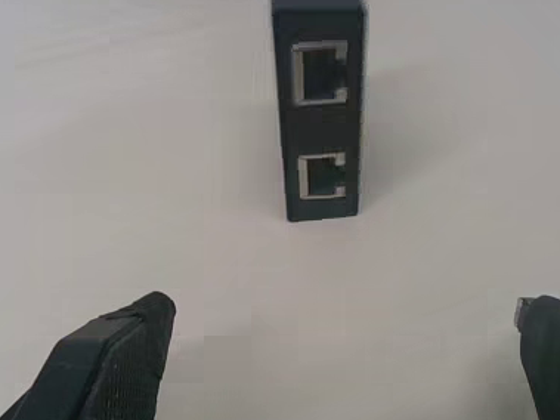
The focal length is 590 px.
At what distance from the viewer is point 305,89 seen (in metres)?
0.136

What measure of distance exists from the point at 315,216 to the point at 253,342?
0.044m

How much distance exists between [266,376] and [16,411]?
2.40 inches

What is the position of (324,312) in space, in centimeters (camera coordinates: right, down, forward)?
(1.0, 2.4, 13.2)

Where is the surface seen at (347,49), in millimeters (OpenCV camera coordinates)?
(15, -35, 132)

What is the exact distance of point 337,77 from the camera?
0.135 metres

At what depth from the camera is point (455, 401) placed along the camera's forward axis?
10.6 centimetres

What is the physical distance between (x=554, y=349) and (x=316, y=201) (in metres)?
0.080

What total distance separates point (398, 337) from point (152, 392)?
0.056 m

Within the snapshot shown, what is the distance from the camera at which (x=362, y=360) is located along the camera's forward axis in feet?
0.389

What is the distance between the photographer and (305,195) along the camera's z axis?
0.498 feet

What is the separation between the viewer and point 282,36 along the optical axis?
0.424 ft

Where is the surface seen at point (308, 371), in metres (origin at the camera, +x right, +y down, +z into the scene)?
(0.006, 0.033, 0.117)

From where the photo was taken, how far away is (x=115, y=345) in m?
0.075

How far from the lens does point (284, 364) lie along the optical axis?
0.120 metres

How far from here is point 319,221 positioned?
6.18 inches
